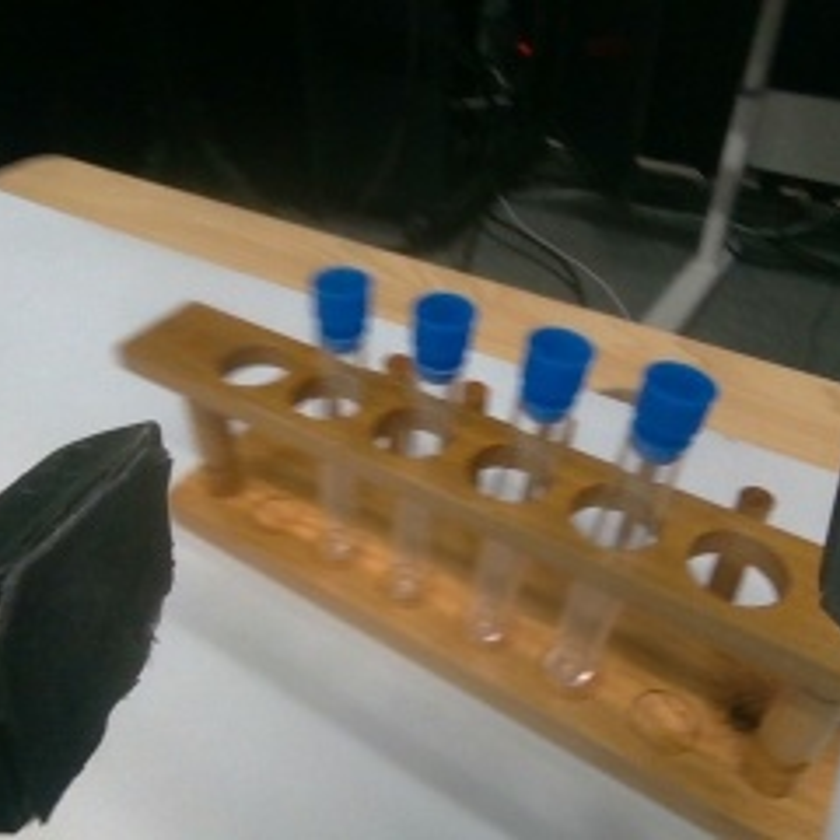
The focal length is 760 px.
> Given the test tube @ <680, 393> and the blue-capped tube @ <341, 285>, return the one farther from the camera.
The blue-capped tube.
> 1 inch: is the blue cap @ <558, 362> wider than that? Reply YES or NO.
NO.
> Who's farther from the camera here, the blue cap @ <558, 362> or the wooden rack @ <705, 719>?
The wooden rack.
> What's the physical length of the blue cap @ <558, 362>?
0.9 inches.
